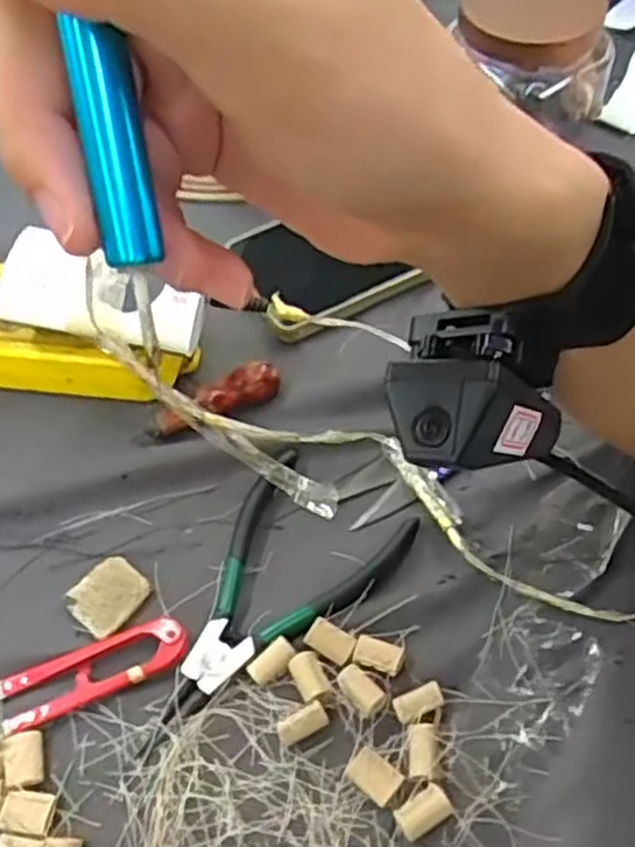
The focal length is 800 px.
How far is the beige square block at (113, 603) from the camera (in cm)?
35.4
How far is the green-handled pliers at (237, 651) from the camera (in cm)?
34.6
